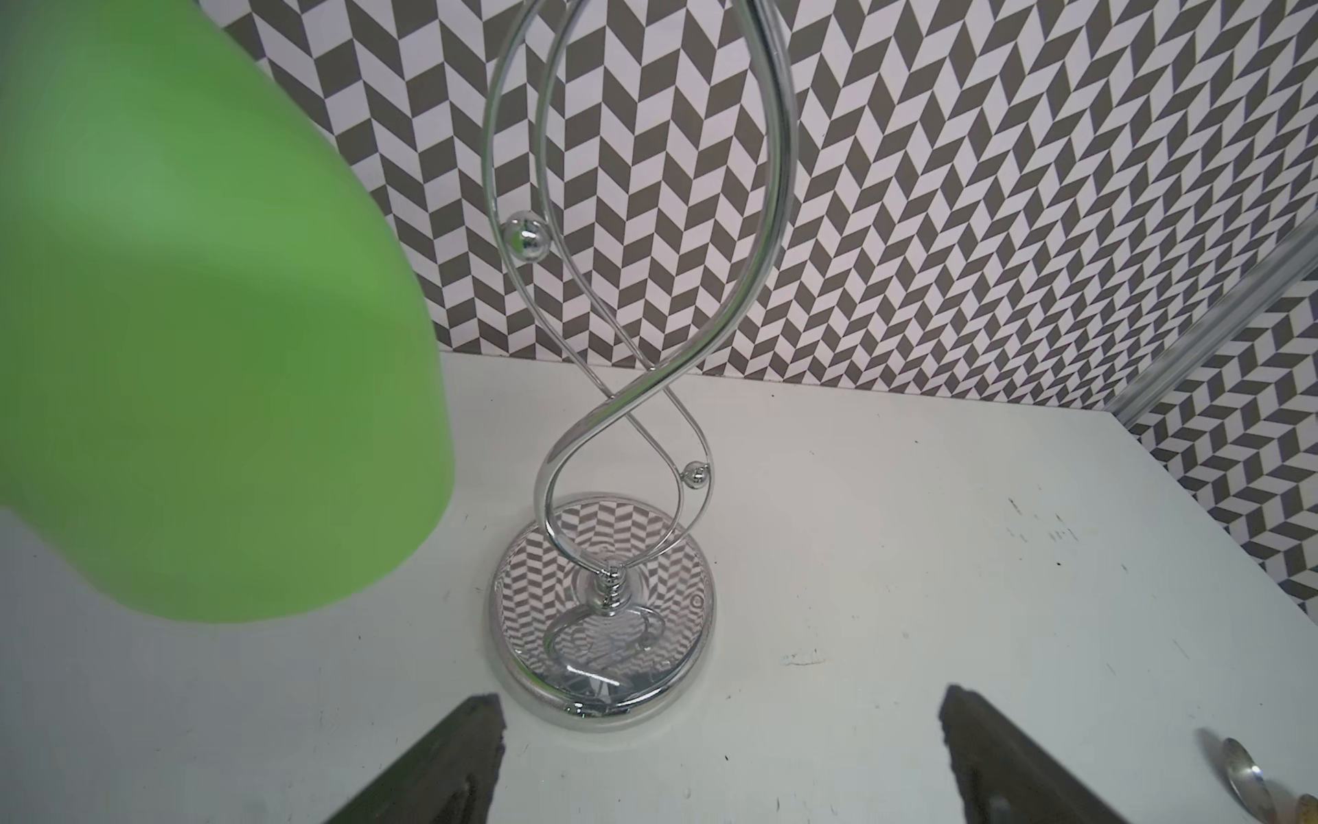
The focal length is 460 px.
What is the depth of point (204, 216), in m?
0.069
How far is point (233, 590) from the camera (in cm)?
10.5
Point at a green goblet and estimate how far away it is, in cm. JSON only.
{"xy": [213, 320], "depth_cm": 7.3}
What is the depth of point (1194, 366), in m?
0.640
